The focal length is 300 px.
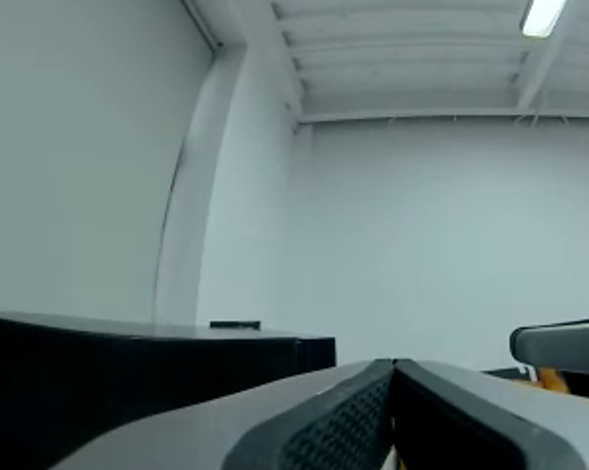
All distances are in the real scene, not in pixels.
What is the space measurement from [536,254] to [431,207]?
93.3 centimetres

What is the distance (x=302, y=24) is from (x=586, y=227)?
273.9cm

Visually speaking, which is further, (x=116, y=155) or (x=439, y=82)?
(x=439, y=82)

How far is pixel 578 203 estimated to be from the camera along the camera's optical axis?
5.673ft

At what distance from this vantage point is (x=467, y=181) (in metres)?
2.102

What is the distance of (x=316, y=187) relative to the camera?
98.40 inches

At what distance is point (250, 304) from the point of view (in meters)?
1.744

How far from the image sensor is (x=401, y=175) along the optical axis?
7.518ft

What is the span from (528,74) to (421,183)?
1248 mm

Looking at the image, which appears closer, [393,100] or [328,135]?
[393,100]

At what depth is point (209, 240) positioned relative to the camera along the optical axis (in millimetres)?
1394

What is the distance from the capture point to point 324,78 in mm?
2301

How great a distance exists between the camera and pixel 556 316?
64.75 inches

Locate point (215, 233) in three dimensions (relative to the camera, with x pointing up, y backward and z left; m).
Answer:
(0.007, -1.440, 0.368)

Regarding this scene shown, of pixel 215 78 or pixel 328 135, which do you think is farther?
pixel 328 135

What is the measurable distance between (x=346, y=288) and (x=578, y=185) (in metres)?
2.181

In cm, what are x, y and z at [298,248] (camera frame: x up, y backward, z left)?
(-11.0, -240.6, -2.8)
